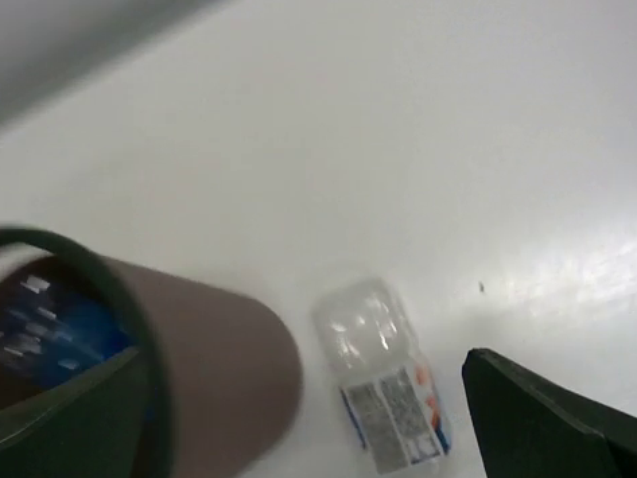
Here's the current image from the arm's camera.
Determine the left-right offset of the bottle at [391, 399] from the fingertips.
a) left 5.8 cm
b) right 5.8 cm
b) right 5.8 cm
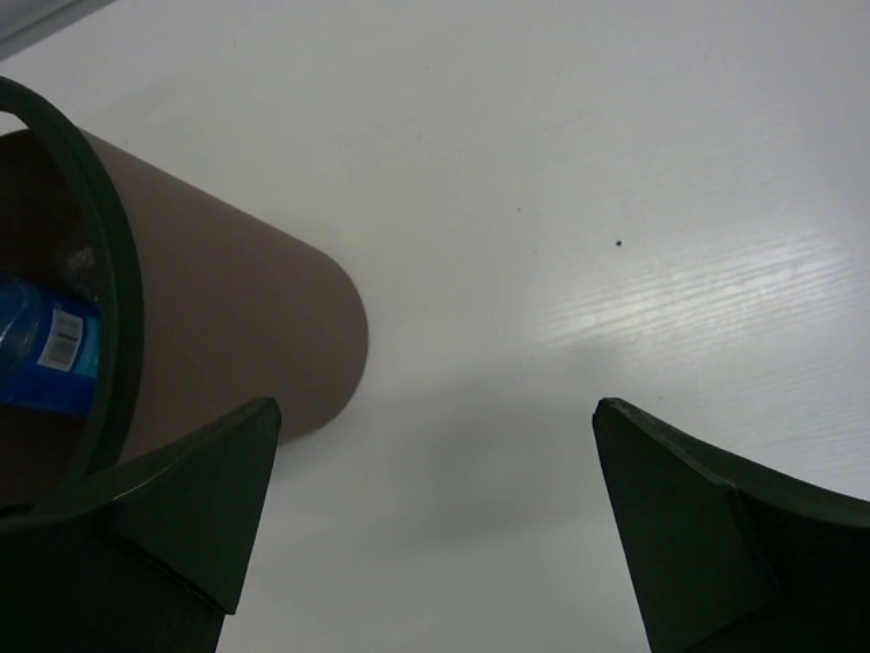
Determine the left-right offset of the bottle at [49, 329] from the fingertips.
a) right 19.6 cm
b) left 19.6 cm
b) left 19.6 cm
